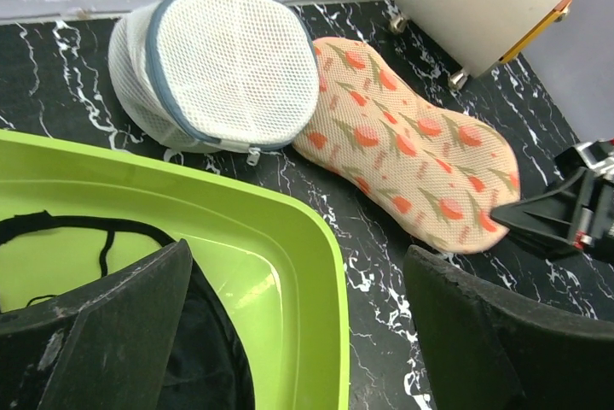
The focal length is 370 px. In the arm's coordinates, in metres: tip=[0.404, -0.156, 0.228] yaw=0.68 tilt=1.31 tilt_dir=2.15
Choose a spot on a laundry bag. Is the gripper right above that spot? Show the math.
Laundry bag: at (211, 59)
Spot straight below the gripper: (218, 314)
Gap right in the picture ≈ -0.037 m
Gap up in the picture ≈ 0.199 m
Picture right, in the arm's axes = (cos(yaw), sin(yaw)) = (cos(0.68), sin(0.68)) = (0.778, 0.629)
Picture up, in the arm's axes = (-sin(yaw), cos(yaw)) = (-0.629, 0.778)
Move = gap right × picture right + gap up × picture up = -0.037 × (0.778, 0.629) + 0.199 × (-0.629, 0.778) = (-0.154, 0.132) m
New position = tip + move = (0.404, -0.156) + (-0.154, 0.132) = (0.250, -0.024) m
Length of the move = √((-0.154)² + 0.132²) = 0.203 m
Lined up (within 0.02 m)? 0.203 ≥ 0.02, so no
